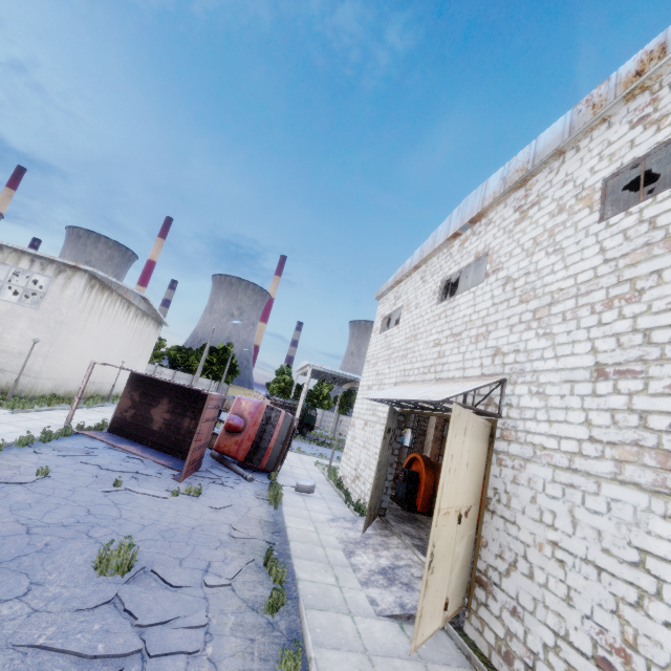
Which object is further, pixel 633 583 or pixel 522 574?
pixel 522 574

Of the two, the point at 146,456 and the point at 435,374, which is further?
the point at 146,456

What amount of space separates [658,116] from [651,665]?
27.7 ft

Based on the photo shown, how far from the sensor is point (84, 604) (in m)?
4.92

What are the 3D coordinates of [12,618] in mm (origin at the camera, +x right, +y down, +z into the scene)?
(-4225, 3691, 4383)

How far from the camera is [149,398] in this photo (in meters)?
15.6

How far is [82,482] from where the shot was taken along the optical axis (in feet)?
30.7

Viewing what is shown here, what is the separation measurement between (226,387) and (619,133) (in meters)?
60.3

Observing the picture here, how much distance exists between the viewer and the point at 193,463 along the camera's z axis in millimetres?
12555

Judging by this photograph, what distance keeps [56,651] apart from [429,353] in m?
11.0

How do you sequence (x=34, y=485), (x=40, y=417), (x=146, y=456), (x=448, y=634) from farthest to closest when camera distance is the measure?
(x=40, y=417)
(x=146, y=456)
(x=34, y=485)
(x=448, y=634)

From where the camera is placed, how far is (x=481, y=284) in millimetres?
10148

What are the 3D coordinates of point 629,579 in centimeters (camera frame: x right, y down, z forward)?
(393, 326, 449)

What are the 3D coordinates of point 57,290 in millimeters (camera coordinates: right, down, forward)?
(-16205, -2594, 19531)

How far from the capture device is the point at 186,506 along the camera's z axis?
31.4 ft

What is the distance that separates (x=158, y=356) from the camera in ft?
170

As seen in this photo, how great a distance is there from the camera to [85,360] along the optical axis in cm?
2294

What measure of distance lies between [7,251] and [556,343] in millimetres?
26970

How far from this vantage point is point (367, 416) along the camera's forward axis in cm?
1673

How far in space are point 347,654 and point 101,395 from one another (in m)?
28.6

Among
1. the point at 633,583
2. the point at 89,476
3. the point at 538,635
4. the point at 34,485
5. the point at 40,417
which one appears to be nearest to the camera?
the point at 633,583

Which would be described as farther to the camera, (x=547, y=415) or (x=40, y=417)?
(x=40, y=417)

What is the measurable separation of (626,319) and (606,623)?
446 cm
